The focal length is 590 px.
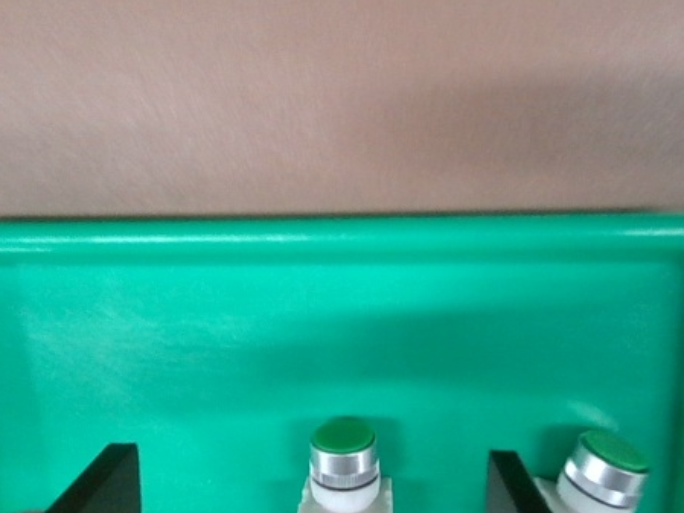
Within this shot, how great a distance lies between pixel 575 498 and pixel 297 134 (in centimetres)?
17.4

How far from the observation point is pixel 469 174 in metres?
0.223

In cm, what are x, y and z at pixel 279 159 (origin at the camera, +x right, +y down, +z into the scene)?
(-2.4, -3.7, 22.8)

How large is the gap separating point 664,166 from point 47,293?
9.82 inches

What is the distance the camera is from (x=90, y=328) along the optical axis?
0.249m

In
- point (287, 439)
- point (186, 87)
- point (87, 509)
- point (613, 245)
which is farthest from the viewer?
point (287, 439)

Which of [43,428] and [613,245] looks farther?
[43,428]

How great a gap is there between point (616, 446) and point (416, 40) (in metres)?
0.173

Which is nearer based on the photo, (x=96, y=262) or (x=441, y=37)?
(x=441, y=37)

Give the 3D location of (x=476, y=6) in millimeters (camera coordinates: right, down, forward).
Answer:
(48, -89, 210)

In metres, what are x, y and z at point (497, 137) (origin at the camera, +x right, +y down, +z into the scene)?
(0.058, -0.044, 0.219)

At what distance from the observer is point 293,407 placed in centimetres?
24.9

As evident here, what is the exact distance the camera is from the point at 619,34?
0.208 metres

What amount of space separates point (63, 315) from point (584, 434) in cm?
21.9

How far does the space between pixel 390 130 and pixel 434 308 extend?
0.236 feet

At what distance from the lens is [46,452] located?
0.264 metres

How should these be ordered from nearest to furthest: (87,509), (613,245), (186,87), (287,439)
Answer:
(87,509) < (613,245) < (186,87) < (287,439)

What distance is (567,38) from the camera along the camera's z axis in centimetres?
21.0

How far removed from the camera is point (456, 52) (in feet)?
0.703

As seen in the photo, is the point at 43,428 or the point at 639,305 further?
the point at 43,428

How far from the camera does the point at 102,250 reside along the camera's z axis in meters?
0.221

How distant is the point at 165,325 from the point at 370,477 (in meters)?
0.104

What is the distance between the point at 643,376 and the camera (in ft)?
0.765
